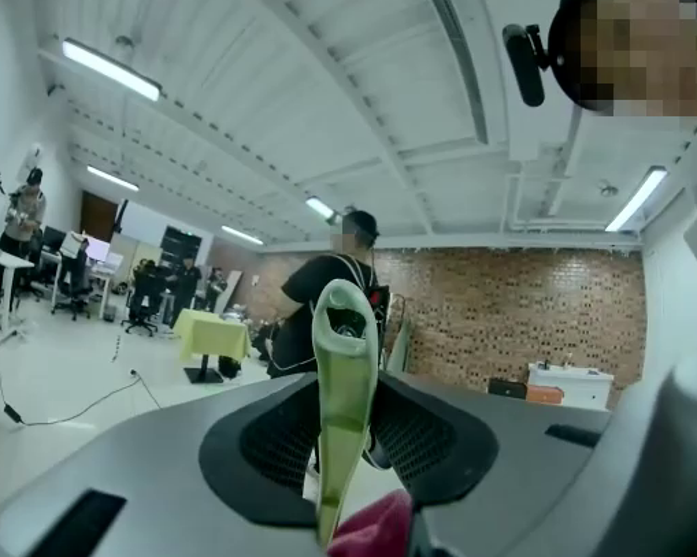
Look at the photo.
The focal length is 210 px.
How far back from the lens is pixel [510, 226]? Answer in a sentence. Looking through the camera, pixel [510, 226] is about 2.46 metres away.
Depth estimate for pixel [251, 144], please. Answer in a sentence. Pixel [251, 144] lies at roughly 2.23 metres from the camera.
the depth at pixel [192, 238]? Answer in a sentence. In this image, the depth of pixel [192, 238] is roughly 5.70 metres.
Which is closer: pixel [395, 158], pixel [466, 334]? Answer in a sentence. Between pixel [395, 158] and pixel [466, 334], the one closer to the camera is pixel [395, 158].
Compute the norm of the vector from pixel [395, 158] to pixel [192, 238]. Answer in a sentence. The real-world distance between pixel [395, 158] and pixel [192, 238] is approximately 6.72 metres.
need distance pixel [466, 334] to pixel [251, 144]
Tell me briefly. Straight-line distance, pixel [466, 334] to pixel [251, 144]: 4.02 metres.
